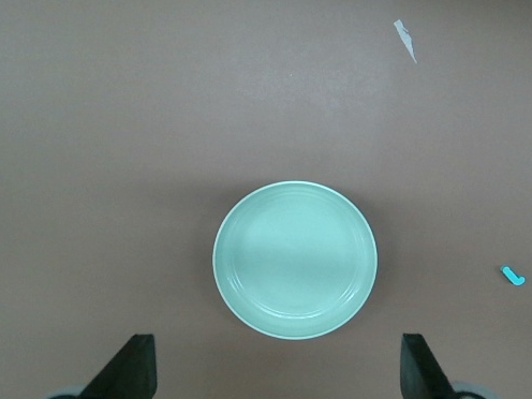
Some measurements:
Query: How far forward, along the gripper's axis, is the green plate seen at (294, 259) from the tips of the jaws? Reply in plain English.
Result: Counting only the direction the gripper points, the green plate seen at (294, 259) is ahead of the jaw tips by 35.5cm.
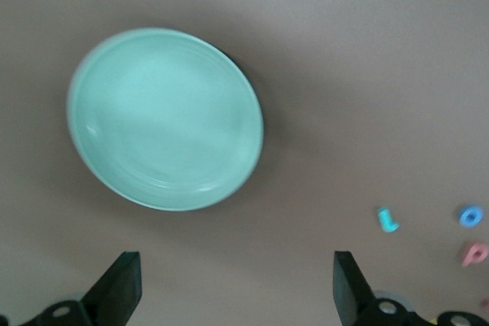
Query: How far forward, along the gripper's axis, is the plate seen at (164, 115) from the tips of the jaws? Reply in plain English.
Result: Counting only the direction the gripper points, the plate seen at (164, 115) is ahead of the jaw tips by 21.5cm.
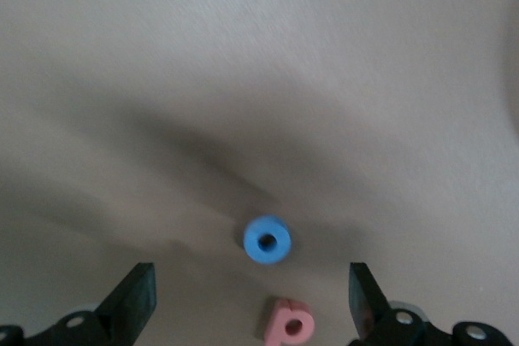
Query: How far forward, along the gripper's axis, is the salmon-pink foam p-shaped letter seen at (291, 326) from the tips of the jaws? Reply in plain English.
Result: Counting only the direction the gripper points, the salmon-pink foam p-shaped letter seen at (291, 326) is ahead of the jaw tips by 3.3cm.
